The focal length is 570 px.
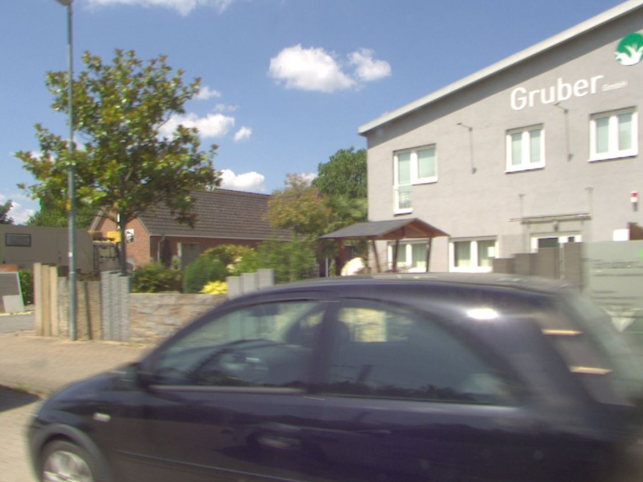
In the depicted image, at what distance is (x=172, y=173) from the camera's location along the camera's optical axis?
12.5 metres

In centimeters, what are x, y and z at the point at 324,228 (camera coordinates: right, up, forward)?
(9, 35, 1708)

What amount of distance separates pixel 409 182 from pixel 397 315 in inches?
727

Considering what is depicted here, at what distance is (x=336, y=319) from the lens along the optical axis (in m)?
2.44

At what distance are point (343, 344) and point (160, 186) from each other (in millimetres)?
10688

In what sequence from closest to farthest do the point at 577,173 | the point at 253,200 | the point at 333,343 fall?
the point at 333,343 → the point at 577,173 → the point at 253,200

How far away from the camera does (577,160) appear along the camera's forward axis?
53.1ft

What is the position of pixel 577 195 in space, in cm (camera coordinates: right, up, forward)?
(721, 122, 1615)

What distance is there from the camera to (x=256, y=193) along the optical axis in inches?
1883

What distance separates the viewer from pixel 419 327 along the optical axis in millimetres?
2237

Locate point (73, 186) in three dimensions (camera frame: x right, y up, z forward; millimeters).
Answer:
(-4854, 1003, 11281)

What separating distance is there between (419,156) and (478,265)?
4231mm

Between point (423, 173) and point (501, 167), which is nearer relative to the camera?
point (501, 167)

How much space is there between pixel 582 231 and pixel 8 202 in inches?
1678

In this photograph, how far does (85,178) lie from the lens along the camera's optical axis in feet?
39.5

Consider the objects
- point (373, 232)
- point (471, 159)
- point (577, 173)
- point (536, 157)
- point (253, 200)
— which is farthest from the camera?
point (253, 200)

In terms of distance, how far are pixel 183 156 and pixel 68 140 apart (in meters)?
2.24

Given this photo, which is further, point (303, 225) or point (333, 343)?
point (303, 225)

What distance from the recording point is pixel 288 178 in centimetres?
1690

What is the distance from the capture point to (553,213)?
16.6m

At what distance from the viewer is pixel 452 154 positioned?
18.9 metres

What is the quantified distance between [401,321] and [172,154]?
10979 mm

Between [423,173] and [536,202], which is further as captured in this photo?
[423,173]
